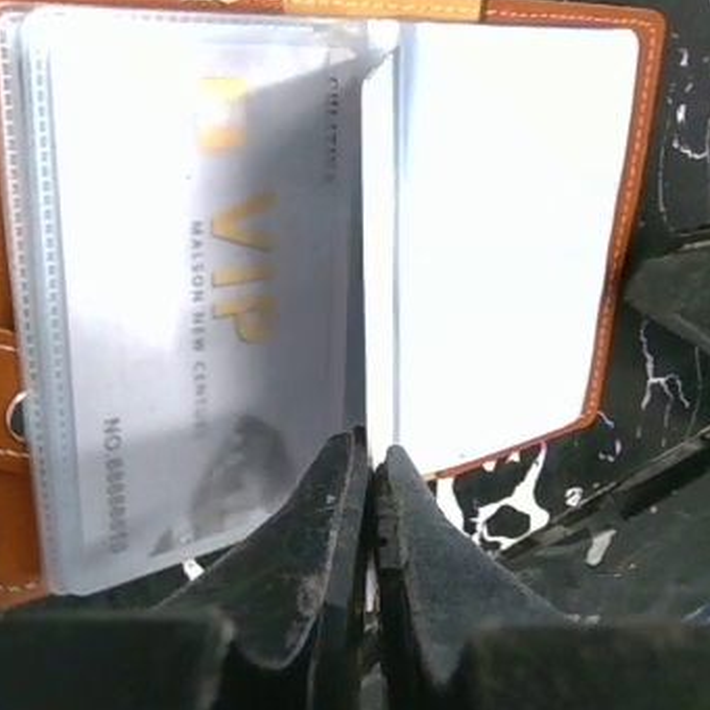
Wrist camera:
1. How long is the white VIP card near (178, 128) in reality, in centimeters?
9.3 cm.
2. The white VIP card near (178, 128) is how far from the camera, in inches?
5.5 in.
